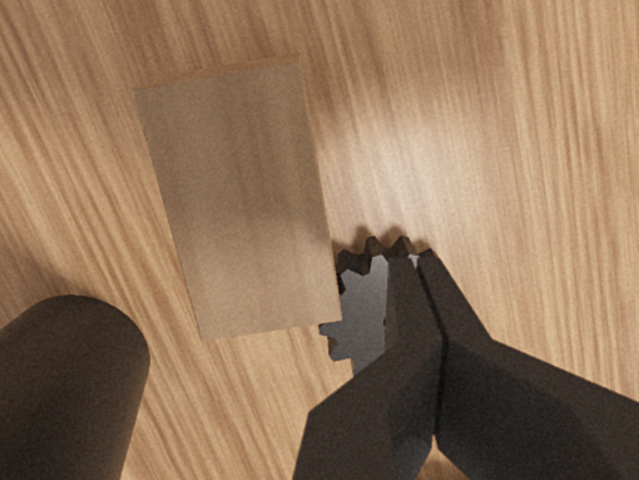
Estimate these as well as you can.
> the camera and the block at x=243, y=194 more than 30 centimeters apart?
no
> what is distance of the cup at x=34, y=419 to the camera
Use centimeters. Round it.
14
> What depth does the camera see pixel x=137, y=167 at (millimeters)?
182
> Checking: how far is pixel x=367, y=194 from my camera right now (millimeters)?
189
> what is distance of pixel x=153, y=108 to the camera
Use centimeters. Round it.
13
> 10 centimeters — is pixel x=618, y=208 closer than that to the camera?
no
